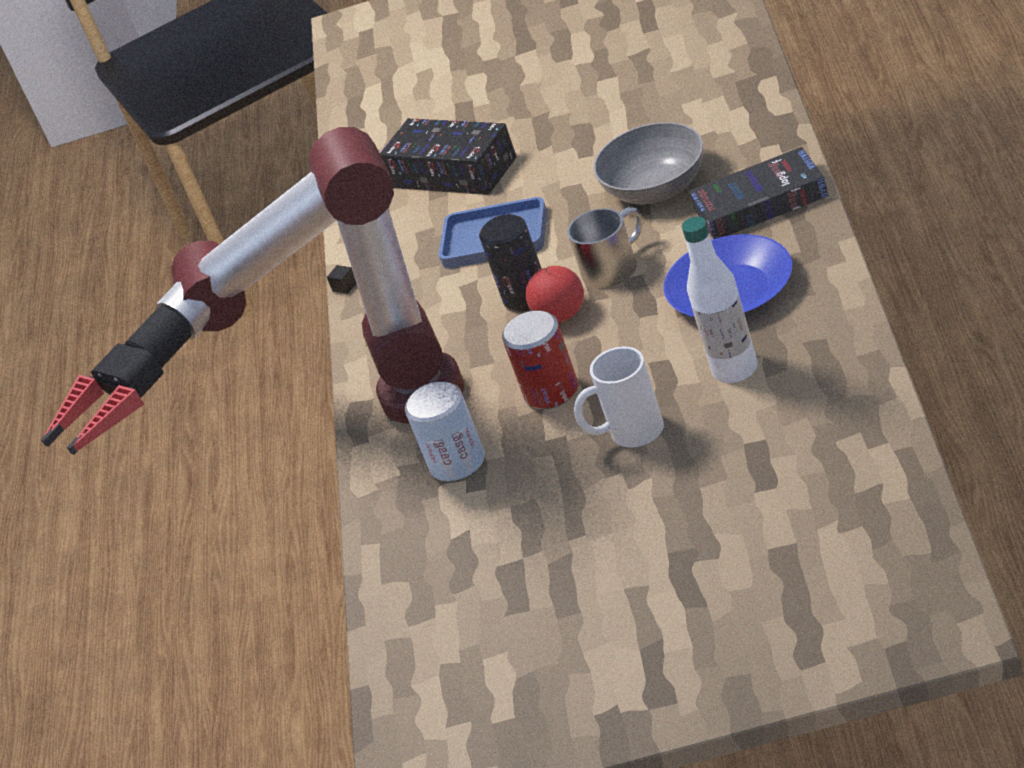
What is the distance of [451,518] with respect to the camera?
277.7 cm

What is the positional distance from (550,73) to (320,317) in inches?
44.17

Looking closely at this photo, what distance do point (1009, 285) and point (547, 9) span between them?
0.98 metres

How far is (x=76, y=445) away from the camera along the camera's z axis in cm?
284.6

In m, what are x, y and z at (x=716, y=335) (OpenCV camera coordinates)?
(0.253, -0.060, 2.776)

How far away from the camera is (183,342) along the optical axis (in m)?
2.96

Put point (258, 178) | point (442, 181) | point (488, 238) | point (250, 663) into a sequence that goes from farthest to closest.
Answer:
point (258, 178) → point (250, 663) → point (442, 181) → point (488, 238)

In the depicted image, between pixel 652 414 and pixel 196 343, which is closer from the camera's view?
pixel 652 414

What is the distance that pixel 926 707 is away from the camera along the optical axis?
10.808ft

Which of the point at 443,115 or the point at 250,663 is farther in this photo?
the point at 250,663

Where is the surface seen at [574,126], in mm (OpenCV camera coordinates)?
(94, -388, 3373)

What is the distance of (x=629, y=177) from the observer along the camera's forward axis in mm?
3216

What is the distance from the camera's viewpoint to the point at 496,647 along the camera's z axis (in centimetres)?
258.5

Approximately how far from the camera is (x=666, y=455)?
2.75 meters

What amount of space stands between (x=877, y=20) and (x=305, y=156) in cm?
127.7

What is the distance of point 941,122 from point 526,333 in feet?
5.95

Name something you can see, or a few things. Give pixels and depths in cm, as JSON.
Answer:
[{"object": "mug", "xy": [622, 398], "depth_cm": 273.2}]

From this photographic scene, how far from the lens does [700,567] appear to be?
259.1 centimetres
